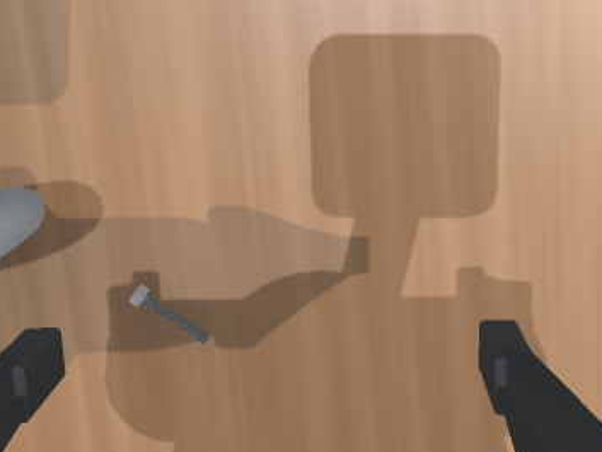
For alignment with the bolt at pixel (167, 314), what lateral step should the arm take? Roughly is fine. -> From here, 4cm to the left.
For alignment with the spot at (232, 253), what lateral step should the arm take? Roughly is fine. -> From here, 2cm to the left.
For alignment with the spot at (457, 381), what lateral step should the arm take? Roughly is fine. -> From here, 5cm to the right.
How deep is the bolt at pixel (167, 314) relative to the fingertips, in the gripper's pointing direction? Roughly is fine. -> Around 7cm to go.
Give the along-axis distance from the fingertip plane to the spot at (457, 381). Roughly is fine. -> I'd say 7cm.
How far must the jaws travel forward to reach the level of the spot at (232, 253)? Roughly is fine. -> 7cm more.
